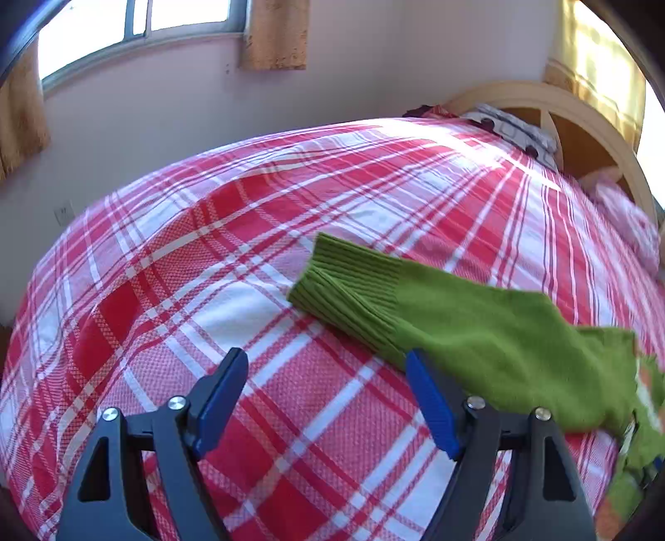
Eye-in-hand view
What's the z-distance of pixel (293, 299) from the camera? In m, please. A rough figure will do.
About 0.15 metres
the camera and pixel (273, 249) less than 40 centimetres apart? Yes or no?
Yes
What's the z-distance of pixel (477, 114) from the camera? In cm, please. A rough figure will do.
About 93 centimetres
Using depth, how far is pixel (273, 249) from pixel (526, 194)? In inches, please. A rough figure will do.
About 20 inches
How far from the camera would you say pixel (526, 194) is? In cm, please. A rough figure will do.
About 37 centimetres
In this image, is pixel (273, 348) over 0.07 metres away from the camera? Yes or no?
Yes
